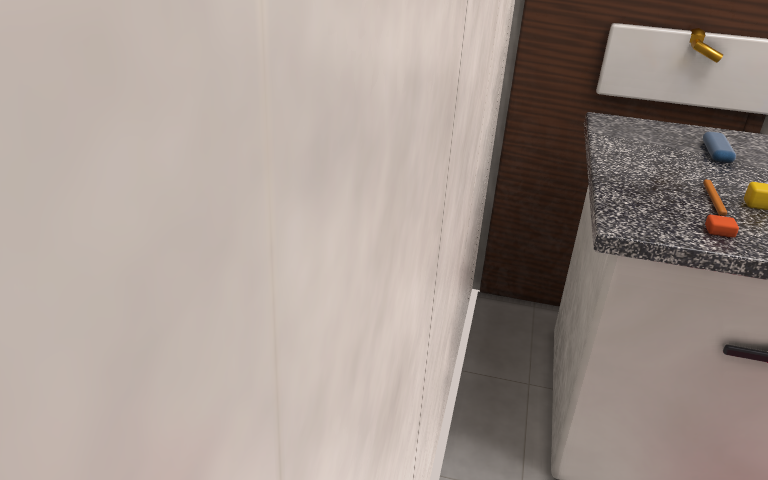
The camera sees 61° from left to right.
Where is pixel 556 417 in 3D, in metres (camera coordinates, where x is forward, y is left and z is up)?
(1.895, -0.505, -0.520)

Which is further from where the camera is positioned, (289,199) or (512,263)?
(512,263)

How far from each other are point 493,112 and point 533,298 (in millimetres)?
934

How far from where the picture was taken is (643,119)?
6.552ft

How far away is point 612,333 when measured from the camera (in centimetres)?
153.3

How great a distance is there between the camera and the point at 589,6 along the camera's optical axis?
1989 mm

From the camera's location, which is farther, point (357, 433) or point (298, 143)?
point (357, 433)

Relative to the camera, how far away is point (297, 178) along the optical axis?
0.264m

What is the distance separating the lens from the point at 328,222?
1.053 ft

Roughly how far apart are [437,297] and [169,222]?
88.2 cm

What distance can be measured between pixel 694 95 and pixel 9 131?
7.207ft

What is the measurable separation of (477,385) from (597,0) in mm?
1266

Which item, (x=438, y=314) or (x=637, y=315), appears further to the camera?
(x=637, y=315)

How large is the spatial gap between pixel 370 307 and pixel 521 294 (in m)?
2.151

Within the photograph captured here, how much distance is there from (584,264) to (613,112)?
589 mm

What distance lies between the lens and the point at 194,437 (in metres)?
0.207

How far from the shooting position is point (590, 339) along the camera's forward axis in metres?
1.563

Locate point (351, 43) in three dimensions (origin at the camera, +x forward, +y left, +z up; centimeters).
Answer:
(30.8, 1.5, 9.4)

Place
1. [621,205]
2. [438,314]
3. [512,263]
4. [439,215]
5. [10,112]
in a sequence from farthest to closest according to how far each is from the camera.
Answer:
1. [512,263]
2. [621,205]
3. [438,314]
4. [439,215]
5. [10,112]

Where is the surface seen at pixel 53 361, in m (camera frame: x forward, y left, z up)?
(0.132, 0.068, -0.025)

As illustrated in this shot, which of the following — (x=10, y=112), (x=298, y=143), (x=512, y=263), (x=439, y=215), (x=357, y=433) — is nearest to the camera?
(x=10, y=112)

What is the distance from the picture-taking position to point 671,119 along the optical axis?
2093mm

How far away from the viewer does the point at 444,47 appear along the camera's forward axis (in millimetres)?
628
